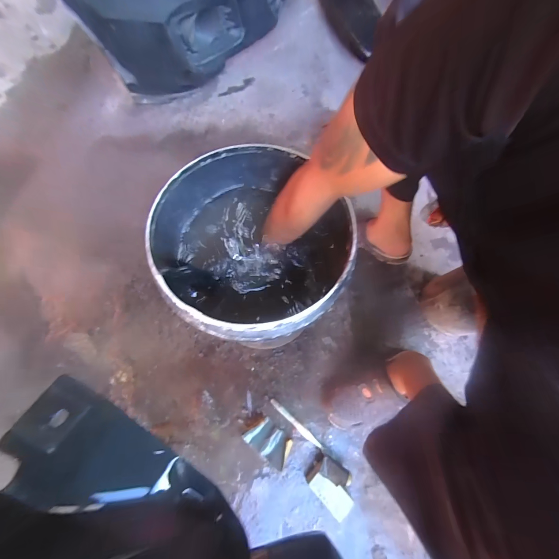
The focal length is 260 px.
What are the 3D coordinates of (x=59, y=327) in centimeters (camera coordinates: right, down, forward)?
(-59.2, 13.0, 71.1)

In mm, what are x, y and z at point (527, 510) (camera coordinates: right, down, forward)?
(222, 207, 237)

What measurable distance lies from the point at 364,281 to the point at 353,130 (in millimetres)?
545

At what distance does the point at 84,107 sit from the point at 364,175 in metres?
1.358

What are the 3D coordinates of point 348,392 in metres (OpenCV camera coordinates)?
(0.156, 0.256, 0.600)

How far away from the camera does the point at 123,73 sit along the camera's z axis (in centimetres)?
82.5

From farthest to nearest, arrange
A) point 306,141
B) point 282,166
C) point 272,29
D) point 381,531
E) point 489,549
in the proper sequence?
point 272,29
point 306,141
point 381,531
point 282,166
point 489,549

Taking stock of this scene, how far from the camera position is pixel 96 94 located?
1058 mm

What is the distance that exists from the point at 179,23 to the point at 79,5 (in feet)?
0.803

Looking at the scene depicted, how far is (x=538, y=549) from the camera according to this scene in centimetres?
21.4

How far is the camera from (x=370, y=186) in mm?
287

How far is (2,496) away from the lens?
0.216 meters

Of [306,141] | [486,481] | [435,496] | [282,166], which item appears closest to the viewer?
[486,481]

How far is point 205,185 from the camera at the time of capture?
0.471 metres

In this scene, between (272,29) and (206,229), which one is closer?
(206,229)

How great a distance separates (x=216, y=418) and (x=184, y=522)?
364 mm

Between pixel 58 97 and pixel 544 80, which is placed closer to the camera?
pixel 544 80

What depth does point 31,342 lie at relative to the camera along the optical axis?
2.299 feet

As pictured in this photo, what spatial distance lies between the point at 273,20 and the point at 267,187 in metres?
0.986

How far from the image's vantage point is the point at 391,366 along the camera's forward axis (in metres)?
0.608

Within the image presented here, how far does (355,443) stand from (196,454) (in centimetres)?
35.4

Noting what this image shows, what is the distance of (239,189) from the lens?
20.02 inches

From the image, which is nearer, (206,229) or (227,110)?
(206,229)
